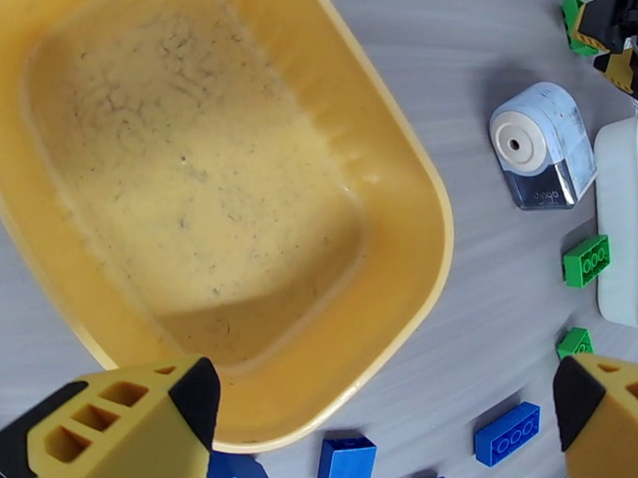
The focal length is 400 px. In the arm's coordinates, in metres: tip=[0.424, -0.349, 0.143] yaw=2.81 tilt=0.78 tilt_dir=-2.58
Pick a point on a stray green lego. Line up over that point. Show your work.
Stray green lego: at (585, 261)
Where the gripper would land: (251, 310)
Error right in the picture ≈ 0.291 m
Error up in the picture ≈ 0.014 m
Picture right, in the arm's axes = (cos(yaw), sin(yaw)) = (cos(2.81), sin(2.81)) = (-0.946, 0.326)
Picture up, in the arm's axes = (-sin(yaw), cos(yaw)) = (-0.326, -0.946)
Move = error right × picture right + error up × picture up = 0.291 × (-0.946, 0.326) + 0.014 × (-0.326, -0.946) = (-0.280, 0.082) m
New position = tip + move = (0.424, -0.349) + (-0.280, 0.082) = (0.144, -0.267) m
Length of the move = √((-0.280)² + 0.082²) = 0.292 m
Lined up already (within 0.02 m)? 0.292 ≥ 0.02, so no
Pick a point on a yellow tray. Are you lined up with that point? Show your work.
Yellow tray: at (213, 185)
Where the gripper would land: (251, 310)
Error right in the picture ≈ -0.021 m
Error up in the picture ≈ 0.065 m
Picture right, in the arm's axes = (cos(yaw), sin(yaw)) = (cos(2.81), sin(2.81)) = (-0.946, 0.326)
Picture up, in the arm's axes = (-sin(yaw), cos(yaw)) = (-0.326, -0.946)
Move = error right × picture right + error up × picture up = -0.021 × (-0.946, 0.326) + 0.065 × (-0.326, -0.946) = (-0.001, -0.068) m
New position = tip + move = (0.424, -0.349) + (-0.001, -0.068) = (0.423, -0.417) m
Length of the move = √((-0.001)² + (-0.068)²) = 0.068 m
Lined up (within 0.02 m)? 0.068 ≥ 0.02, so no
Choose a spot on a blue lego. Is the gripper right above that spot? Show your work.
Blue lego: at (512, 430)
Where the gripper would land: (251, 310)
Error right in the picture ≈ 0.205 m
Error up in the picture ≈ -0.128 m
Picture right, in the arm's axes = (cos(yaw), sin(yaw)) = (cos(2.81), sin(2.81)) = (-0.946, 0.326)
Picture up, in the arm's axes = (-sin(yaw), cos(yaw)) = (-0.326, -0.946)
Move = error right × picture right + error up × picture up = 0.205 × (-0.946, 0.326) + (-0.128) × (-0.326, -0.946) = (-0.152, 0.188) m
New position = tip + move = (0.424, -0.349) + (-0.152, 0.188) = (0.272, -0.161) m
Length of the move = √((-0.152)² + 0.188²) = 0.242 m
Lined up (within 0.02 m)? 0.242 ≥ 0.02, so no
